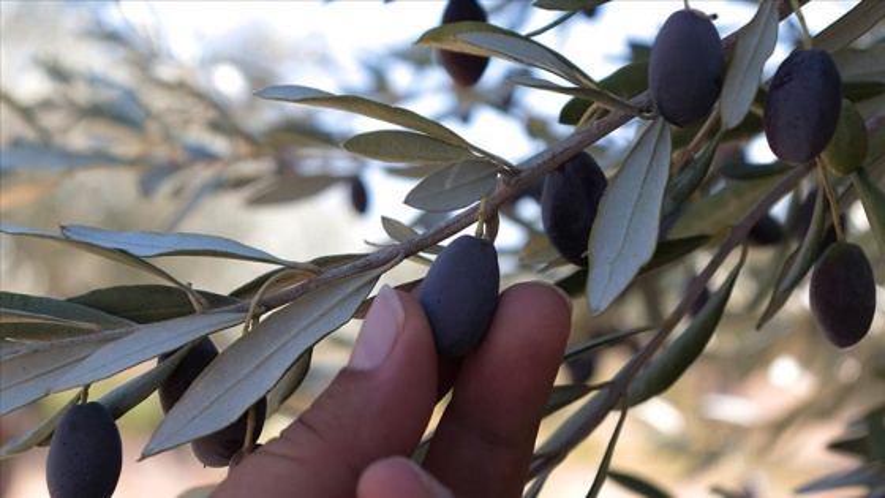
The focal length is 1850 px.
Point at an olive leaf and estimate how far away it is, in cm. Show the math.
Position in the image: (259, 361)
Endpoints: (143, 456), (383, 269)
Apparent size = sqrt((383 - 143)^2 + (456 - 269)^2) = 304 px
Real size ≈ 5.5 cm
Depth = focal length * real size / apparent size = 1850 * 5.5 / 304 = 33.5 cm
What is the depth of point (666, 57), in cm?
32.7
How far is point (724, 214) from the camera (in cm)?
46.5
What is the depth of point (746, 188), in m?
0.464
